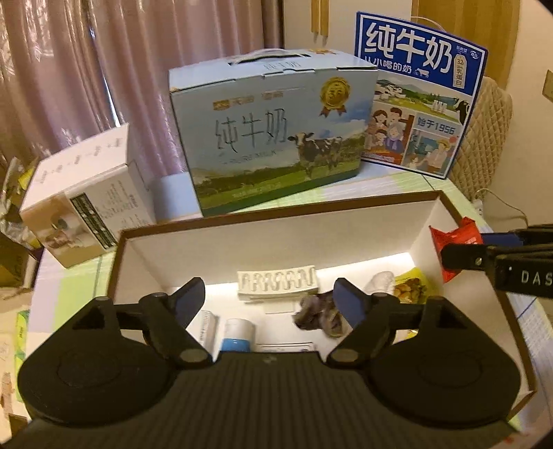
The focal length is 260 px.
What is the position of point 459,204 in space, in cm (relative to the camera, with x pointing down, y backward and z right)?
(-2.7, -38.6, 35.5)

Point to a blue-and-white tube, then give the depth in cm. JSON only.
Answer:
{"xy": [238, 335], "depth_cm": 24.1}

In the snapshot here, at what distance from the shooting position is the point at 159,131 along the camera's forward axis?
3.889 ft

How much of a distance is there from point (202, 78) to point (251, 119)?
7.7 centimetres

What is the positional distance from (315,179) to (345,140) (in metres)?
0.08

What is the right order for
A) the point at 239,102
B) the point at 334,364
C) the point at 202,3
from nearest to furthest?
the point at 334,364, the point at 239,102, the point at 202,3

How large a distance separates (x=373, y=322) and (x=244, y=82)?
0.866 feet

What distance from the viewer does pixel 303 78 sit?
27.2 centimetres

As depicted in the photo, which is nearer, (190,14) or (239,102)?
(239,102)

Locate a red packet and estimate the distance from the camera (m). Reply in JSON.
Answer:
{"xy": [454, 238], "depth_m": 0.162}

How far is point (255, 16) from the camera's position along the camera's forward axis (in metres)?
0.86

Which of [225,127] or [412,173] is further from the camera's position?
[412,173]

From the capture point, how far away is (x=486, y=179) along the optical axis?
2.110 ft

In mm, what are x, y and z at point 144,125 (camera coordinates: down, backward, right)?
(-473, -1129, -632)

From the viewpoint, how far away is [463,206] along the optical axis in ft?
1.26

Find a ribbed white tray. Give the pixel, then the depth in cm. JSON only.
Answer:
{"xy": [278, 282], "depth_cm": 26.3}

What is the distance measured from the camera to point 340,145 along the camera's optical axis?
14.61 inches

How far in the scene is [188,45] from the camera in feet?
3.11

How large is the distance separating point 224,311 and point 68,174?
0.894 ft

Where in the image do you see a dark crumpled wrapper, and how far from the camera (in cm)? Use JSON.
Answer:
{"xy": [318, 316], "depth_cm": 24.1}

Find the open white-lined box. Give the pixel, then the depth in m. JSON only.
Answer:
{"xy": [277, 235], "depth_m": 0.252}

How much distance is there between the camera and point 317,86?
11.24 inches
